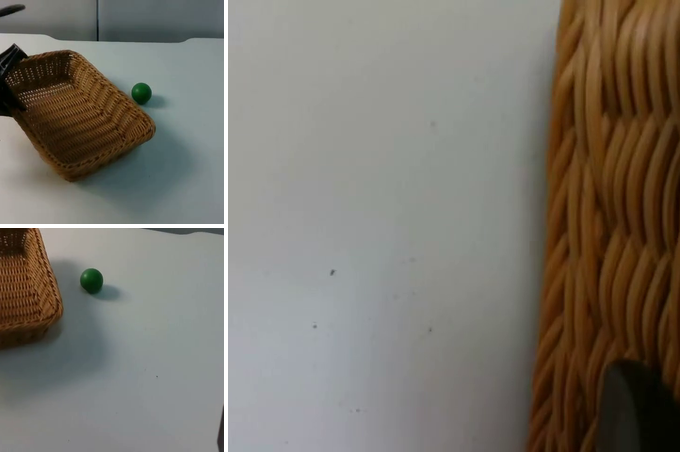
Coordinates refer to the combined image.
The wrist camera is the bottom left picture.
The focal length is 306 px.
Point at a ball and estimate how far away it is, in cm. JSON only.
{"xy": [90, 280], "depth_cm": 56.1}
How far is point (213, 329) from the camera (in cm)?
52.8
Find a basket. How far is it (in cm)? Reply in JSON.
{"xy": [6, 286], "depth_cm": 57.6}
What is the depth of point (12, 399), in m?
0.431
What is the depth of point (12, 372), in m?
0.461
